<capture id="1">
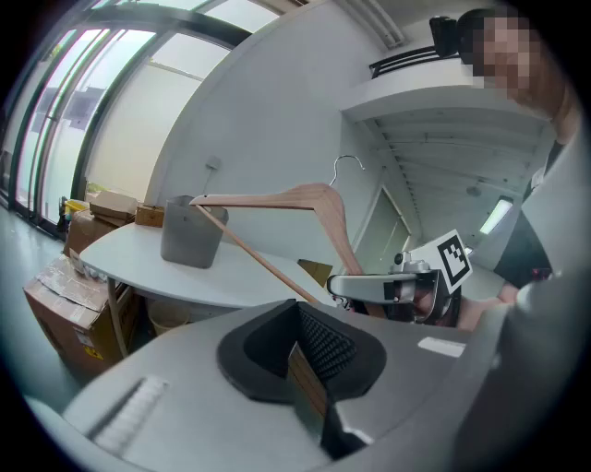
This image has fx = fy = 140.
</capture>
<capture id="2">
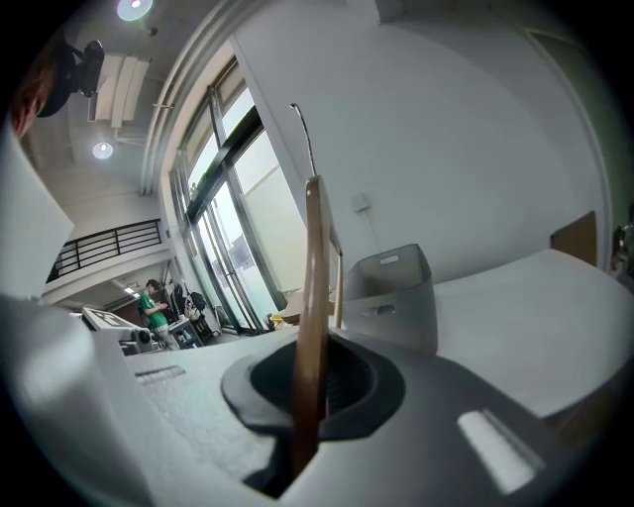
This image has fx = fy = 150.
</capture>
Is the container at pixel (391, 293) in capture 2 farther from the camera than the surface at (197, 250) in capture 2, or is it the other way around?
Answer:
The surface at (197, 250) in capture 2
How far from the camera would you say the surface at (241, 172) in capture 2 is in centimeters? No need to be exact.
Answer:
164 cm
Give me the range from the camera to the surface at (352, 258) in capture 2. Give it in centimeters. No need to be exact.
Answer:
89 cm
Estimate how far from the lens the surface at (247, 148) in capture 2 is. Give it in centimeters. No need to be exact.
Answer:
148 cm
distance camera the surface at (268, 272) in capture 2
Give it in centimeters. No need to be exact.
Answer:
180 cm
